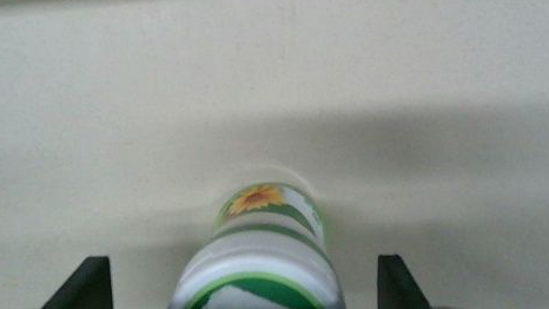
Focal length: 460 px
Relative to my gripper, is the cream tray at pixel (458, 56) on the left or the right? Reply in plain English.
The cream tray is positioned to the gripper's right.

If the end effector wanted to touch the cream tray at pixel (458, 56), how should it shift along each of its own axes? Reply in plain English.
The fingertips will meet the cream tray at pixel (458, 56) after a gripper-frame move of 0.090 metres to the right, 0.068 metres up and 0.054 metres forward.

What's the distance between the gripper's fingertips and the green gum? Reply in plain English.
The distance from the fingertips to the green gum is 0.031 metres.

